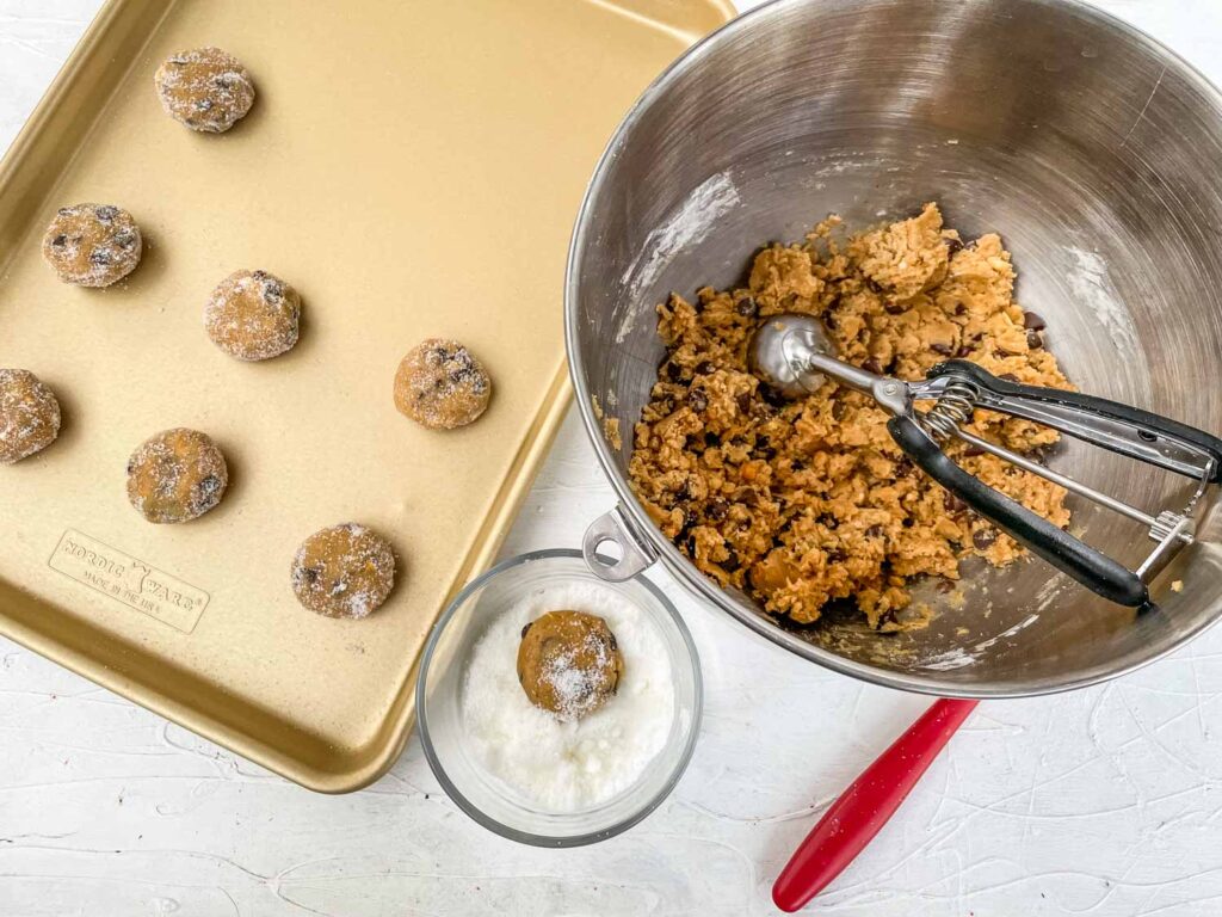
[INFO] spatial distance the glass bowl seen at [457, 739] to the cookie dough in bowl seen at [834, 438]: 20.4 centimeters
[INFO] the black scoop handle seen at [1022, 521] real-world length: 9.9 centimeters
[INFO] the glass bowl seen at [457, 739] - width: 12.3 centimeters
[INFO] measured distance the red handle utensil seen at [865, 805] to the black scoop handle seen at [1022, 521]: 17.5 centimeters
